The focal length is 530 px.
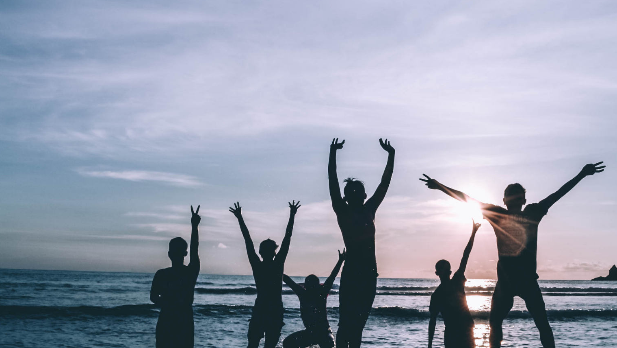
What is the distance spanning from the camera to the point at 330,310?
86.8 feet

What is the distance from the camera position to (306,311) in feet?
26.2

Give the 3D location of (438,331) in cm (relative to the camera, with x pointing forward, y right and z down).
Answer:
(1948, 493, 595)

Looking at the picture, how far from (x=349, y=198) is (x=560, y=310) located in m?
25.3

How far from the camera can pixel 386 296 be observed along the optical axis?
39.5 meters

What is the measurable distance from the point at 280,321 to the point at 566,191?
4.50 m

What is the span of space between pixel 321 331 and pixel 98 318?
14702mm

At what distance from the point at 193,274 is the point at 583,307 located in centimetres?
2945

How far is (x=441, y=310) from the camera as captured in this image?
287 inches

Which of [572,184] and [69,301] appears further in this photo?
[69,301]

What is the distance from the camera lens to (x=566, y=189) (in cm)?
546

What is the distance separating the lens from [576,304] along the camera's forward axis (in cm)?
3215

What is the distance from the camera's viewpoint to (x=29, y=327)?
16556 millimetres

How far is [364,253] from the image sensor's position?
534 cm

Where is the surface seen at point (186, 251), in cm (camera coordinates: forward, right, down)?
(626, -143, 92)

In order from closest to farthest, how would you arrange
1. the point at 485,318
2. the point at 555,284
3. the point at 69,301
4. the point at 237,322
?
the point at 237,322 → the point at 485,318 → the point at 69,301 → the point at 555,284

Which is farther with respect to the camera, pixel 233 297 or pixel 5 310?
pixel 233 297

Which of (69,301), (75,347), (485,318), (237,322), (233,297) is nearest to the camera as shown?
(75,347)

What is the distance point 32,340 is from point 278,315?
358 inches

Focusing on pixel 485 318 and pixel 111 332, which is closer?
pixel 111 332

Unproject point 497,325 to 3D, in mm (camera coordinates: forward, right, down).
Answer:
(5819, 2153, 1725)

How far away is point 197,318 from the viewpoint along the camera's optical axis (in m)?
19.5

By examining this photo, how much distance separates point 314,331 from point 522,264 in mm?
3474
